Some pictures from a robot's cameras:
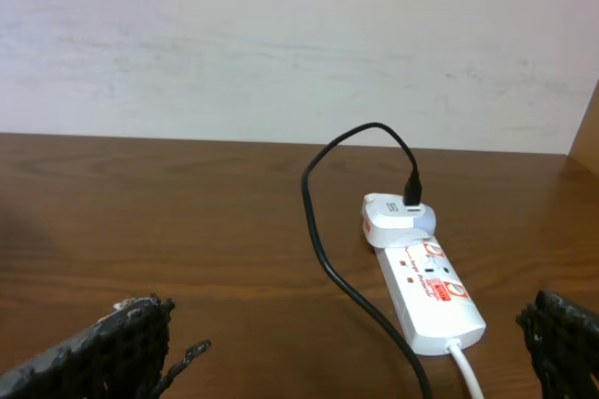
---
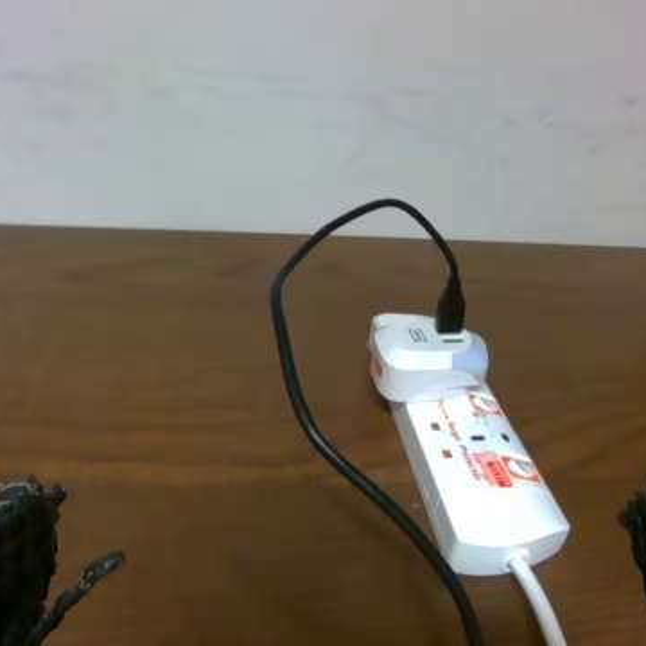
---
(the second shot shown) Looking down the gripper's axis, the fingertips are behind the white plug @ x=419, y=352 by 9.4 inches.
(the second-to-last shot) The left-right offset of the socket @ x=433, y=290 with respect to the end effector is 3.1 inches right.
